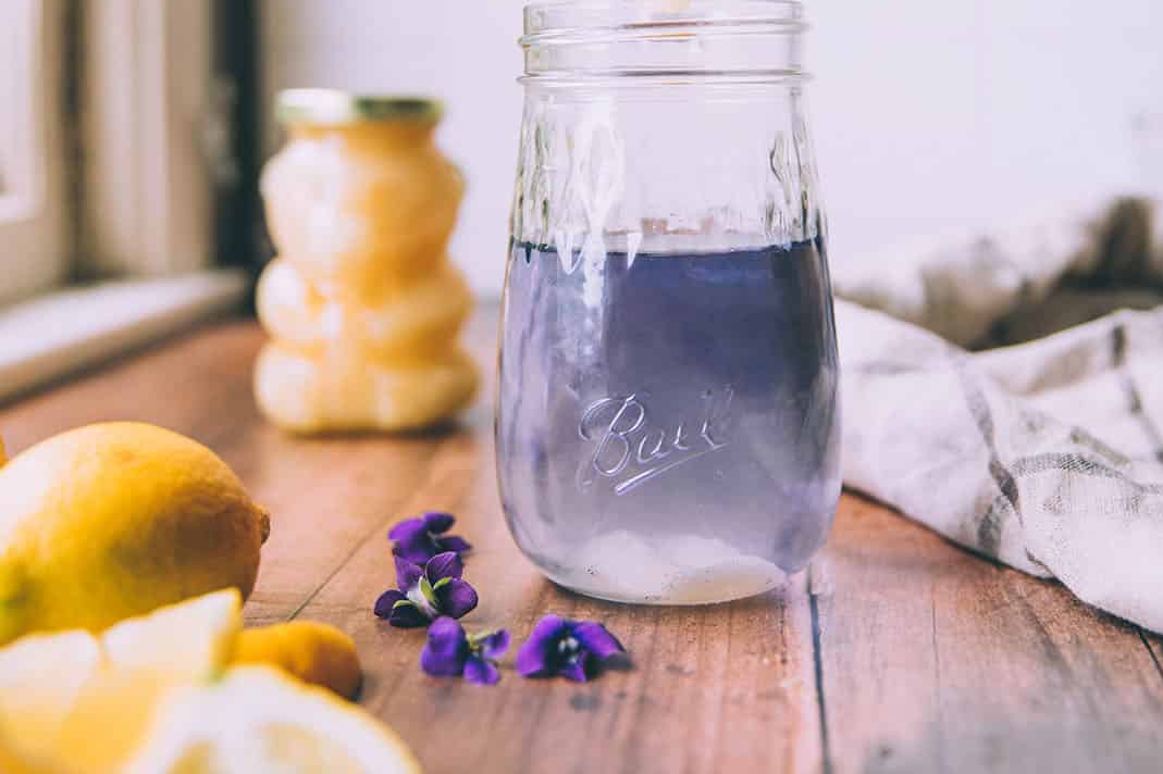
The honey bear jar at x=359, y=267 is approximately 2.5 inches in width.
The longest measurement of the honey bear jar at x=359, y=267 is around 4.5 inches.
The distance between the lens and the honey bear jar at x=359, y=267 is 28.4 inches.
